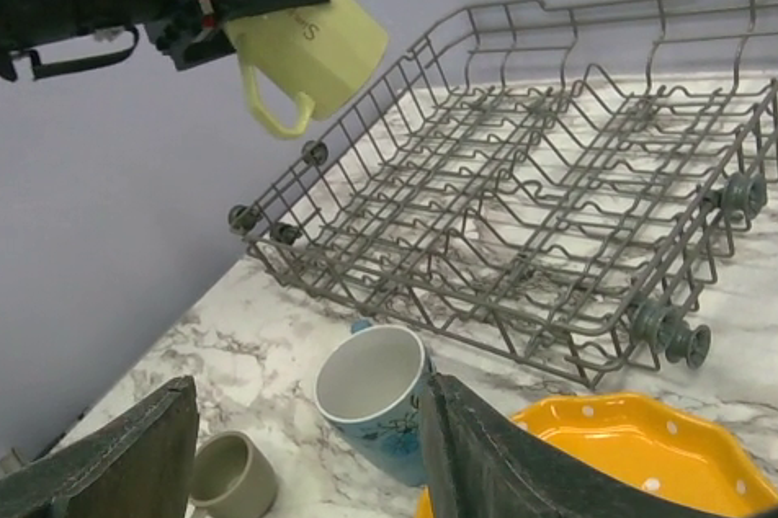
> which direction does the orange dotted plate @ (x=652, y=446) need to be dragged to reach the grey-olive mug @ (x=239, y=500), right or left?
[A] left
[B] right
A
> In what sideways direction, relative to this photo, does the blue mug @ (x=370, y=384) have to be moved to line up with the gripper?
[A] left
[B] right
A
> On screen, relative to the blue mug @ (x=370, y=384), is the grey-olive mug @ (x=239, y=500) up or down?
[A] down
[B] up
A
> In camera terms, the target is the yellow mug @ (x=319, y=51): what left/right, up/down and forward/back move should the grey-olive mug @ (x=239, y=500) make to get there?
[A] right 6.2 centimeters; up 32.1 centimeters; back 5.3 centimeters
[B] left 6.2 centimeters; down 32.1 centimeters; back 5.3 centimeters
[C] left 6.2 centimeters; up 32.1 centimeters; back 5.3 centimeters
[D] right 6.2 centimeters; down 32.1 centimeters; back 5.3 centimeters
A
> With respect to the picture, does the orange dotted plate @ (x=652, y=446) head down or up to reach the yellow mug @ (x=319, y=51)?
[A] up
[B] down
A
